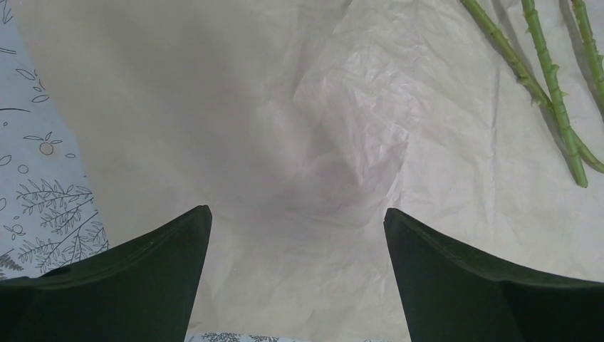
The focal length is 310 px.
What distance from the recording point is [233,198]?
203 millimetres

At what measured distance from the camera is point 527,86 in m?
0.183

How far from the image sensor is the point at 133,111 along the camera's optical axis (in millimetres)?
184

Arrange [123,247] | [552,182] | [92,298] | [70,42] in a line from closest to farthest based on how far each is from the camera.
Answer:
[92,298] → [123,247] → [70,42] → [552,182]

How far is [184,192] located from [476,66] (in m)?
0.195

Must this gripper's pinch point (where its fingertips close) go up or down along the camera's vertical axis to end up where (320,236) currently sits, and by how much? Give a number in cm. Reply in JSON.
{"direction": "down", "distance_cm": 2.2}

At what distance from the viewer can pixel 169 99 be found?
0.182 meters

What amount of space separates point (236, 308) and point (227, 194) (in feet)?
0.299

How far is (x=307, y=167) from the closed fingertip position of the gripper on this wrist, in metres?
0.046

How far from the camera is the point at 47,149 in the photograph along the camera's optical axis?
190mm

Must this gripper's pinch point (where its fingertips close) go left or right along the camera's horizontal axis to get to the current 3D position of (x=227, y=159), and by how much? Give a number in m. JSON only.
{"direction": "left", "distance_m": 0.046}

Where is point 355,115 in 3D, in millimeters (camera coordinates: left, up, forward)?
(-29, 33, 173)

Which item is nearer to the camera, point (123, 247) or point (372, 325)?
point (123, 247)

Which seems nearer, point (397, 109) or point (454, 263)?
point (454, 263)

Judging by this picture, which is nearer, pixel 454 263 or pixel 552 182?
pixel 454 263

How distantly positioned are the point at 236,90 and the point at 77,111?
9.7 centimetres

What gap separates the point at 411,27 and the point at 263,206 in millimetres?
138

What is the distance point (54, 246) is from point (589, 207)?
0.372 metres

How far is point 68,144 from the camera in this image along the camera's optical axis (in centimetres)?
18.9

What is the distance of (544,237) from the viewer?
214mm

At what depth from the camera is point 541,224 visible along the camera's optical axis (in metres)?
0.210

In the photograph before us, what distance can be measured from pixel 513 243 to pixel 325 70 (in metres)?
0.178

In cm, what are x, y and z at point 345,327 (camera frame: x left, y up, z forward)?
(-2.9, -10.6, 21.1)

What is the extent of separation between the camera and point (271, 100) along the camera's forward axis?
0.184m

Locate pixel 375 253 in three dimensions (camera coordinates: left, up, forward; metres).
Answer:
(-0.046, -0.051, 0.197)

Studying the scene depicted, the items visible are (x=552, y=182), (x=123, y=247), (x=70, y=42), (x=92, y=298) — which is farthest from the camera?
(x=552, y=182)

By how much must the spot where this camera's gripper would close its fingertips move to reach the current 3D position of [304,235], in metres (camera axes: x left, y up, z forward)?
(-0.003, -0.022, 0.054)
